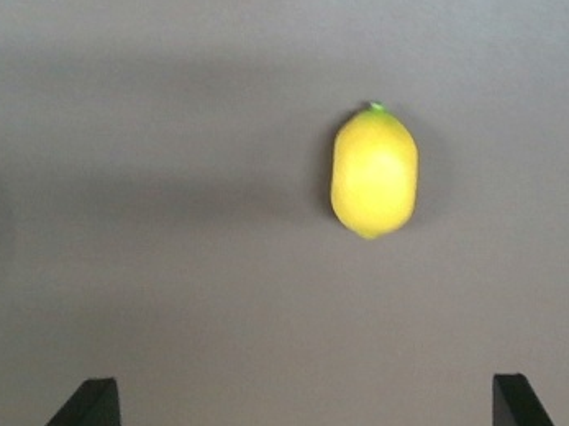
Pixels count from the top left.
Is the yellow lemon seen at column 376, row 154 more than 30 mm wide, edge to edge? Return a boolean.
true

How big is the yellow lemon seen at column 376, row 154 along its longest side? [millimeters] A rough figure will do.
90

